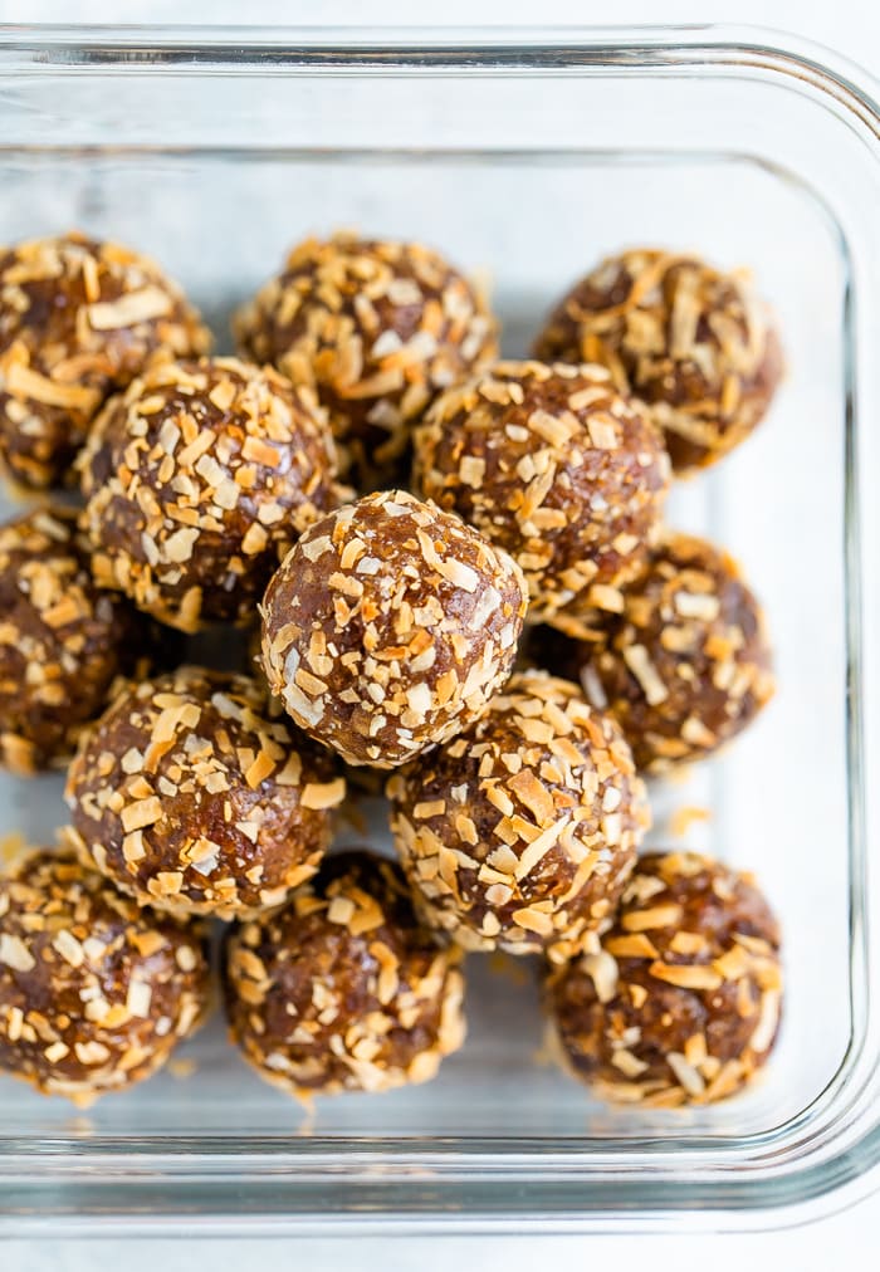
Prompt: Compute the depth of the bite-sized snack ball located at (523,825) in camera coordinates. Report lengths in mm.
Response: 233 mm

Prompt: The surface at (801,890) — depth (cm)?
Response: 29.1 cm

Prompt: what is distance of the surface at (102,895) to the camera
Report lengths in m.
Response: 0.253 m

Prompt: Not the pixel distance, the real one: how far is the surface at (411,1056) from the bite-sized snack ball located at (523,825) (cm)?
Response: 4.3 cm

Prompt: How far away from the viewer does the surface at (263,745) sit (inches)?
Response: 9.5 in

